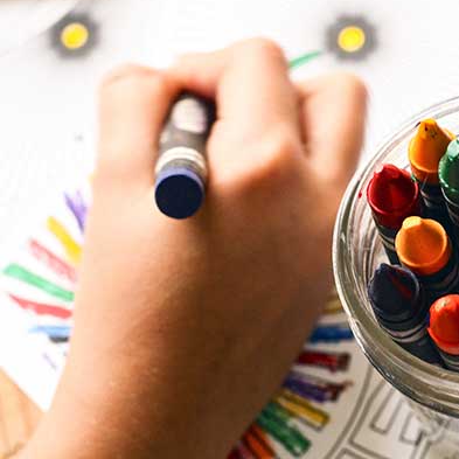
From the camera, how far is the red crayon at <393, 203>? Give it in m. 0.335m.
Work out how far the red crayon at <393, 203> is from the orange crayon at <428, 165>. Give it in m. 0.012m.
Is the orange crayon at <428, 165> more remote from the camera than point <104, 213>? No.
What's the camera depth reading for point <261, 143>? Give it in m. 0.421m.
What depth would a depth sensor at the camera report for point <25, 357>? Give it in m. 0.430m.
what depth is point <32, 289> at
Give it in m. 0.442m.
